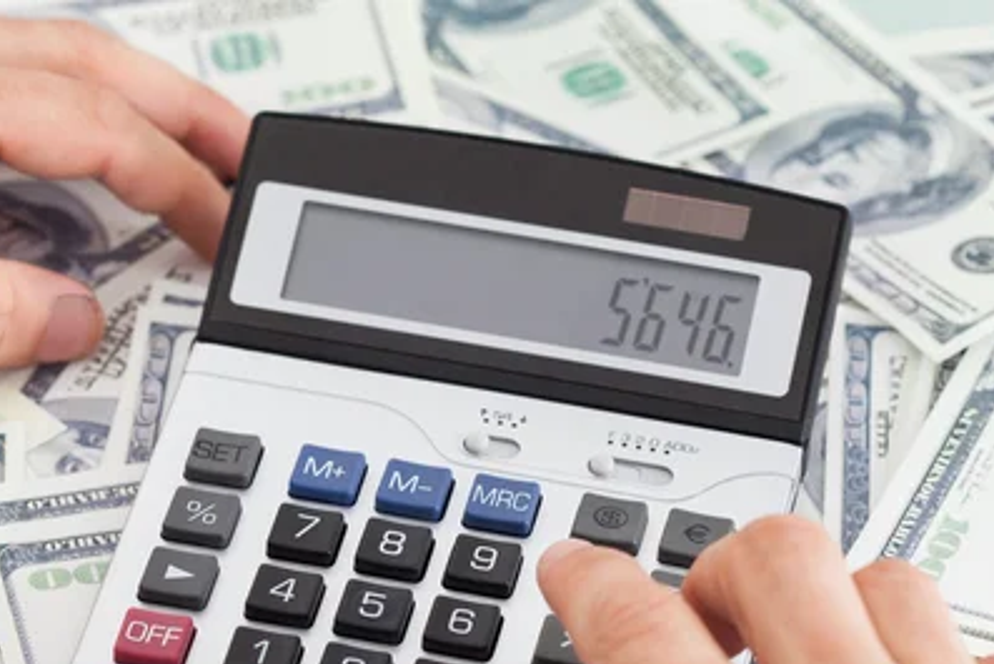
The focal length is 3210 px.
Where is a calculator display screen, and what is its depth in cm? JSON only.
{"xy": [524, 286], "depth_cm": 74.9}
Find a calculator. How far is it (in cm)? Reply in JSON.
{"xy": [441, 492], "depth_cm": 71.9}
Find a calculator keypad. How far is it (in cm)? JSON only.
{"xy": [381, 630], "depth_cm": 69.3}
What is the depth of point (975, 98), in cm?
88.5
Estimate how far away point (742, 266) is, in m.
0.743
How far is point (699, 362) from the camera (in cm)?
73.8
